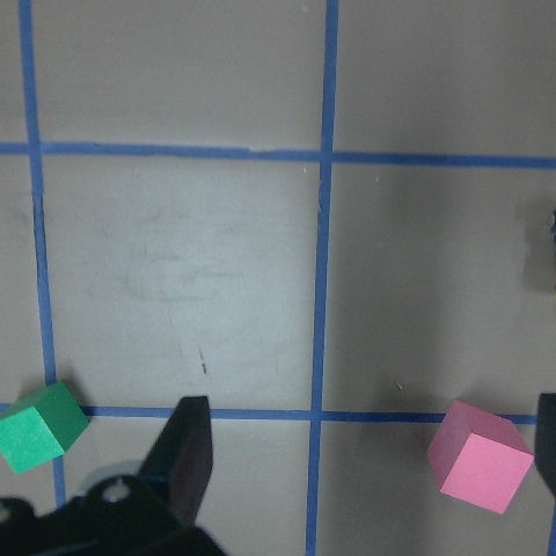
If a vertical line swept across the image from left to right, which would it hit last: the green cube at pixel (37, 429) or the pink cube at pixel (480, 456)?
[A] the pink cube
[B] the green cube
A
Would an arrow drawn from the gripper pointing away from the green cube at pixel (37, 429) aim to the right or left?
[A] right
[B] left
A
